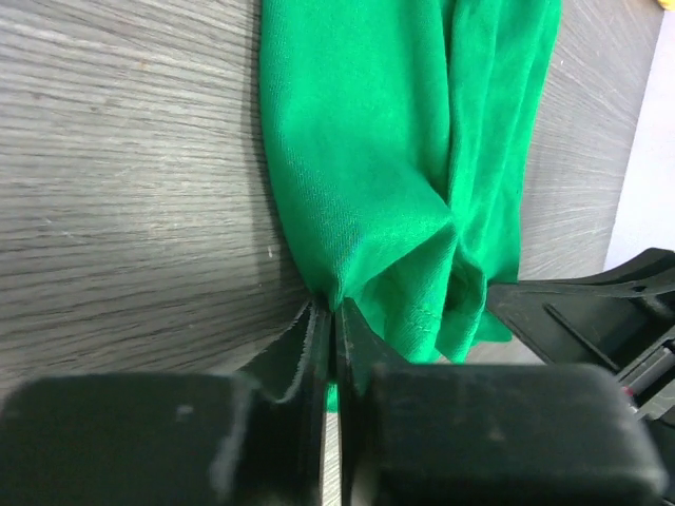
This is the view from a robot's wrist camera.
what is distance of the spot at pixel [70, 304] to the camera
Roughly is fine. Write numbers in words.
Nine centimetres
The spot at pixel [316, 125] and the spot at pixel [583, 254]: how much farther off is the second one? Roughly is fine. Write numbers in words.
Thirty-six centimetres
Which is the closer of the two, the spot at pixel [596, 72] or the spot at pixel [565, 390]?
The spot at pixel [565, 390]
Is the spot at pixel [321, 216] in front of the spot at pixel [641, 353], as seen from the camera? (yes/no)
Yes
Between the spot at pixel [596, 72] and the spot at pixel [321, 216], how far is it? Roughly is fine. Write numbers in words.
Thirty-seven centimetres
